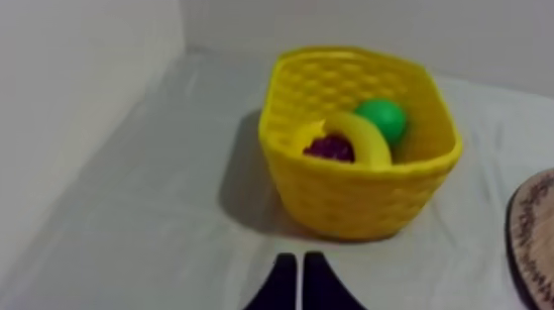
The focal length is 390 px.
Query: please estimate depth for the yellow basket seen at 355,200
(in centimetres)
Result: Estimated at 33.5 cm.
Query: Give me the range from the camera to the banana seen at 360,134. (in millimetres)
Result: The camera is 408 mm from the banana seen at 360,134.
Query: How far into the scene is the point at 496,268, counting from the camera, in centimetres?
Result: I'd say 33.8 cm.
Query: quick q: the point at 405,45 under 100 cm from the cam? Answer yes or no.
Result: Yes.
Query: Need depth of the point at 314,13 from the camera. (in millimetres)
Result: Maybe 664 mm.
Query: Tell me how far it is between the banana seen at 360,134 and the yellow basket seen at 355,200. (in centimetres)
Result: Around 9.7 cm, point to point.
